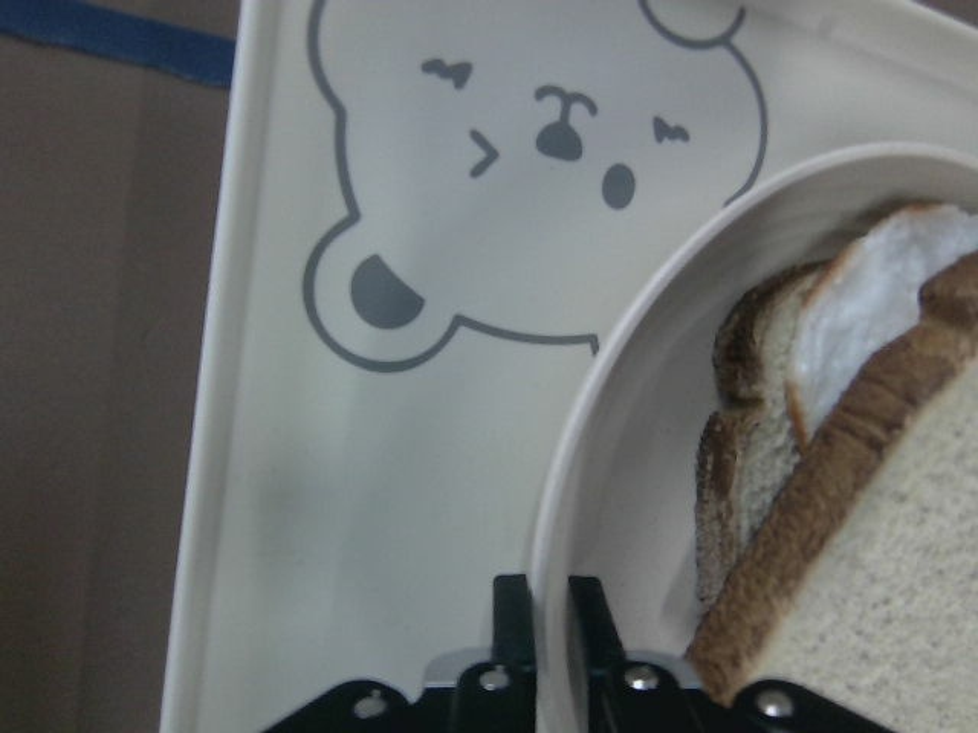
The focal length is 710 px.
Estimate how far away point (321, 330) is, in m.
0.154
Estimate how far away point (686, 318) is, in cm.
17.2
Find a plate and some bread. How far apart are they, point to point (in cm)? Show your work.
Plate: pixel (616, 523), depth: about 17.4 cm
Bread: pixel (749, 451), depth: about 16.7 cm
Gap in the image plane: about 3.5 cm
Depth gap = 17.4 - 16.7 = 0.7 cm
Straight-line distance = sqrt(gap in the image plane^2 + depth gap^2) = sqrt(3.5^2 + 0.7^2) = 3.6 cm
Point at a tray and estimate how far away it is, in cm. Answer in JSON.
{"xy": [460, 179], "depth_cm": 15.9}
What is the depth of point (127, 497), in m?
0.147
